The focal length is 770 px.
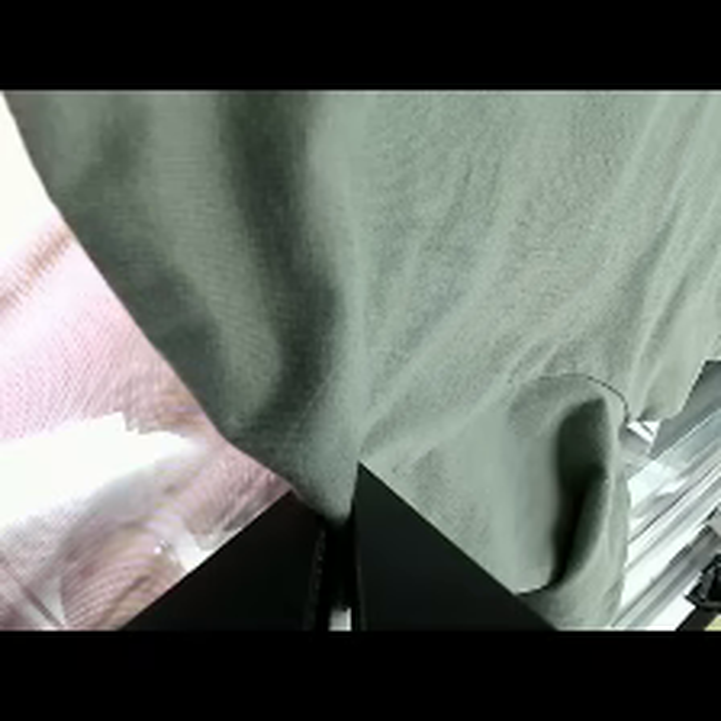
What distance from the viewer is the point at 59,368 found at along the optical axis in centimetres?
16.4

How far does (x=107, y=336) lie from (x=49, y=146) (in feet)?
0.141

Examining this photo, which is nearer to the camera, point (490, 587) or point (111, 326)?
point (490, 587)

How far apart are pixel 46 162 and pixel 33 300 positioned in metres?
0.028

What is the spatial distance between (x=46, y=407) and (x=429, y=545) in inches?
3.50

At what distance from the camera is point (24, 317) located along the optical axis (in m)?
0.153

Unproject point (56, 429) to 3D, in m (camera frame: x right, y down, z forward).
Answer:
(-0.061, 0.012, 0.170)

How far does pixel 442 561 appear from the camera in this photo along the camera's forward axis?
0.405 feet

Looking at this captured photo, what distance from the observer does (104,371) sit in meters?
0.171

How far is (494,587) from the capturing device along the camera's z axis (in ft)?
0.383

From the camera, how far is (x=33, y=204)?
0.471ft

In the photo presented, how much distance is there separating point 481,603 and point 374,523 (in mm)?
29

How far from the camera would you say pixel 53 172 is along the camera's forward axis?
143 millimetres

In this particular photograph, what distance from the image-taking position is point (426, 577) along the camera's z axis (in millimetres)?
118

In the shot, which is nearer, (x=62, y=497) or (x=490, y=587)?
(x=490, y=587)

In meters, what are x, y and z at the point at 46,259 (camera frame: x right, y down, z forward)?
(-0.056, -0.022, 0.150)

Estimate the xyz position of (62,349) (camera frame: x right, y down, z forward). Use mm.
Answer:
(-57, -5, 162)

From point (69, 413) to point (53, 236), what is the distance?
0.041 m

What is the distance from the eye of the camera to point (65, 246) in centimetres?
15.2

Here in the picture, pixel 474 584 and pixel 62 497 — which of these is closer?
pixel 474 584

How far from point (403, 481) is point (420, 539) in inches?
5.03
